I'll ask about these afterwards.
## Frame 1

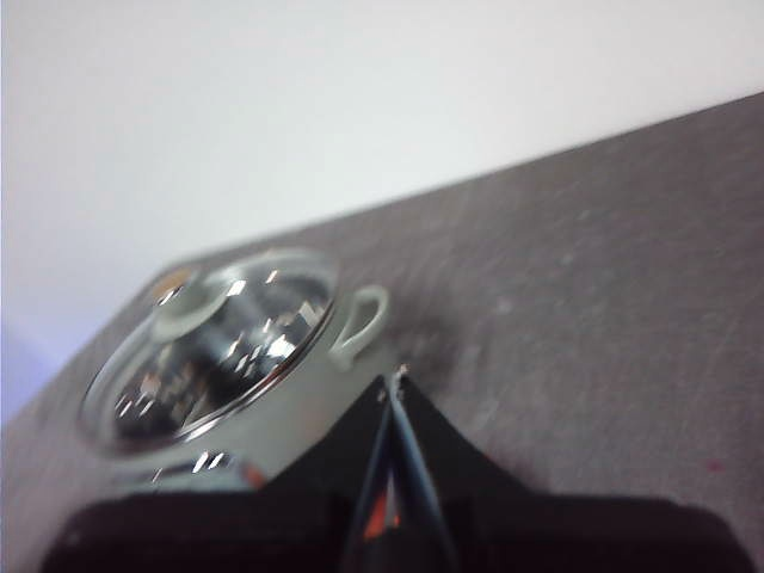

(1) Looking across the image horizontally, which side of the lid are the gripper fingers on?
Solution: right
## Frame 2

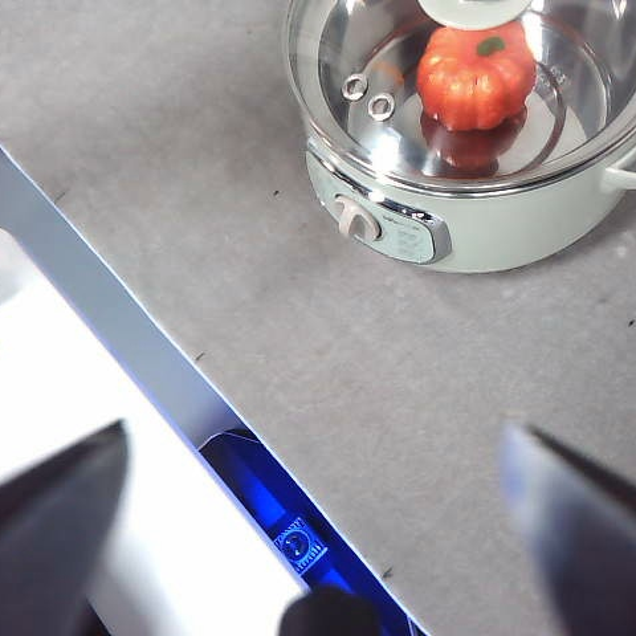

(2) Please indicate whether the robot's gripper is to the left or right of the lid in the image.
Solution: left
